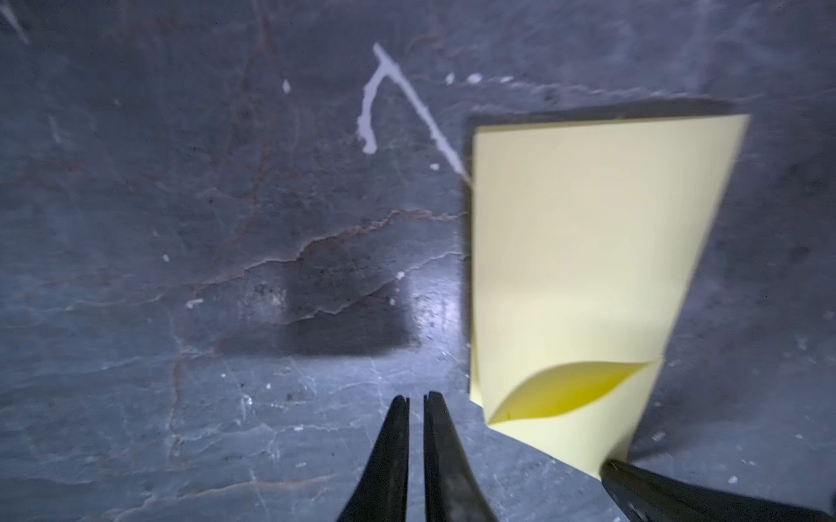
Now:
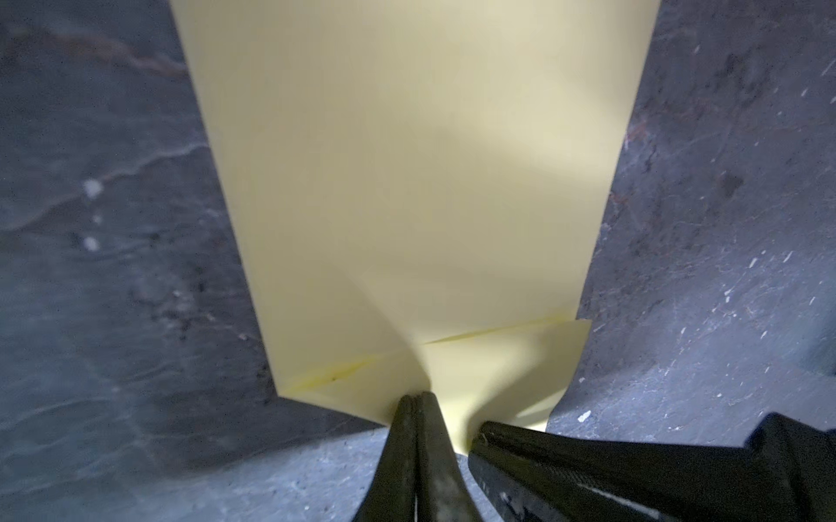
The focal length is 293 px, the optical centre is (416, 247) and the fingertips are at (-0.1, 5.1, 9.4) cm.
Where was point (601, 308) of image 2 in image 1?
[677, 348]
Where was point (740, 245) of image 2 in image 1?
[811, 300]
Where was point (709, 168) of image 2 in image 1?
[776, 242]
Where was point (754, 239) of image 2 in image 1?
[824, 294]
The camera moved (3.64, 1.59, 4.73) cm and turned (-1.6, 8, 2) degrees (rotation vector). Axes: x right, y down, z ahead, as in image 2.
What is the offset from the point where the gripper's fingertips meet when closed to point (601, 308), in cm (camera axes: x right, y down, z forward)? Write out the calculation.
Match in image 1: (677, 348)
Lens distortion: small, but non-square pixels can throw off triangulation
Estimated depth ≈ 11.5 cm
Right of the camera = (x - centre x) · depth / focal length = (601 - 416) · 11.5 / 293 = 7.3 cm
Down from the camera = (y - centre y) · depth / focal length = (308 - 247) · 11.5 / 293 = 2.4 cm
Offset = (right, down, depth) - fingertips = (7.3, 2.4, 11.5) - (-0.1, 5.1, 9.4) = (7.4, -2.7, 2.1) cm
Between the fingers? no
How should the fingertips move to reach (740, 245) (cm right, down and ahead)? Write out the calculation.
Match in image 1: (811, 300)
Lens distortion: small, but non-square pixels can throw off triangulation
Estimated depth ≈ 13.7 cm
Right of the camera = (x - centre x) · depth / focal length = (740 - 416) · 13.7 / 293 = 15.1 cm
Down from the camera = (y - centre y) · depth / focal length = (245 - 247) · 13.7 / 293 = -0.1 cm
Offset = (right, down, depth) - fingertips = (15.1, -0.1, 13.7) - (-0.1, 5.1, 9.4) = (15.2, -5.2, 4.3) cm
Between the fingers? no
